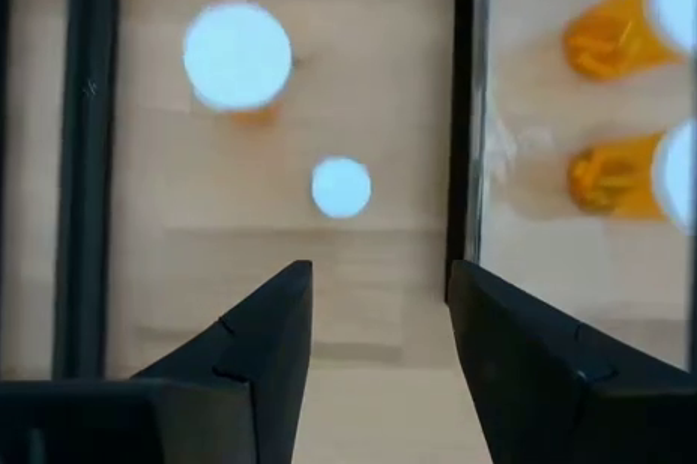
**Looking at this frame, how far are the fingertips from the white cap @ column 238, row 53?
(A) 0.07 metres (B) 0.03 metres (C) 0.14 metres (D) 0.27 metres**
C

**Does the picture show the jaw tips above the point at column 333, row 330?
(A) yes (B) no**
A

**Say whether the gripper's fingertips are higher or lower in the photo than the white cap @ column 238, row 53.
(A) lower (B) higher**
A

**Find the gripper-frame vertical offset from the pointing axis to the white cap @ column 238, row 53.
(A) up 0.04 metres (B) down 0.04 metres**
A

